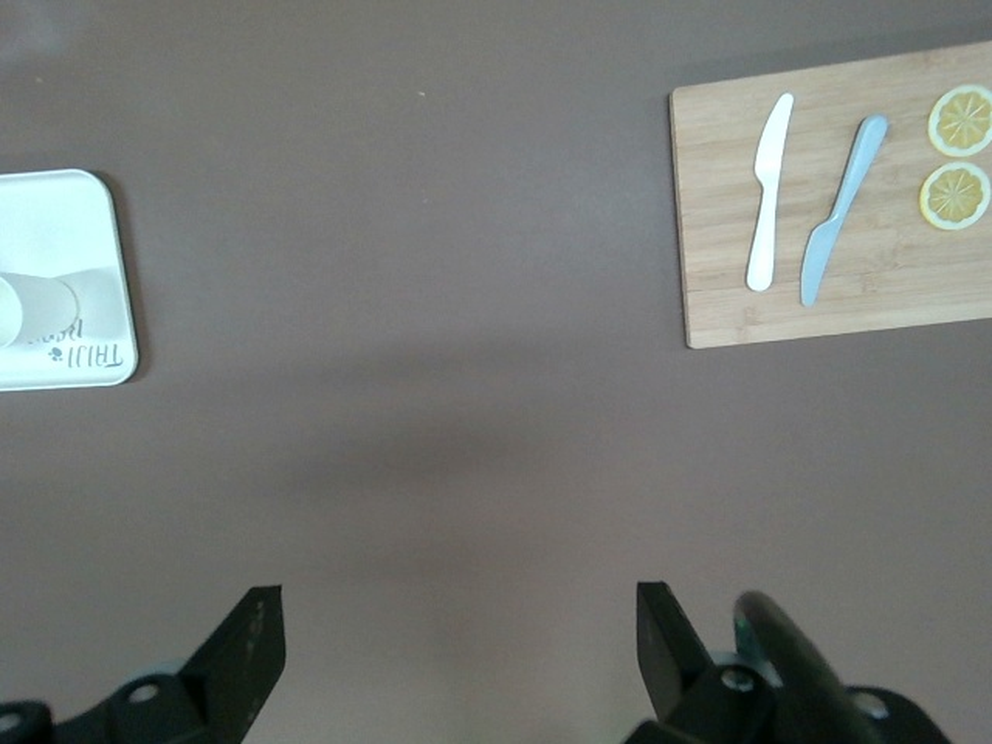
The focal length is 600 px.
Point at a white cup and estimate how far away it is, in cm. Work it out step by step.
Position in the image: (39, 306)
Endpoints: (39, 278), (39, 337)
Span in pixels = 337 − 278 = 59 px
Actual span ≈ 6.0 cm
Depth = focal length × actual span / span in pixels = 600 × 6.0 / 59 = 61.0 cm
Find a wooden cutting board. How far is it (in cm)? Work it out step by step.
Position in the image: (901, 272)
Endpoints: (826, 66), (854, 330)
Span in pixels = √((854 − 826)² + (330 − 66)²) = 265 px
Actual span ≈ 24.1 cm
Depth = focal length × actual span / span in pixels = 600 × 24.1 / 265 = 54.6 cm
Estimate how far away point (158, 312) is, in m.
0.62
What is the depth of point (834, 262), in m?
0.56
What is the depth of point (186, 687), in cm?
11.0
